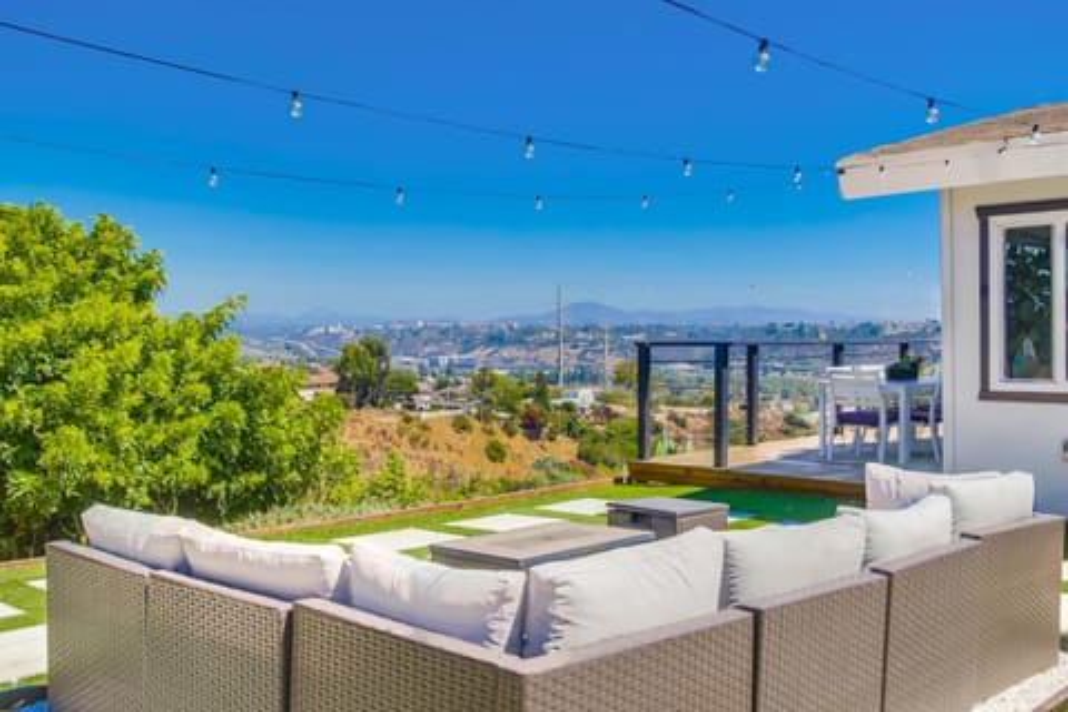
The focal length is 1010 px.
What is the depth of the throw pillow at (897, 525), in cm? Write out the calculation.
Endpoints: (840, 513), (948, 497)
Physical size ≈ 39.7 cm
Apparent size = √((948 - 840)² + (513 - 497)²) = 109 px
Distance = focal length × physical size / apparent size = 1010 × 39.7 / 109 = 367.9 cm
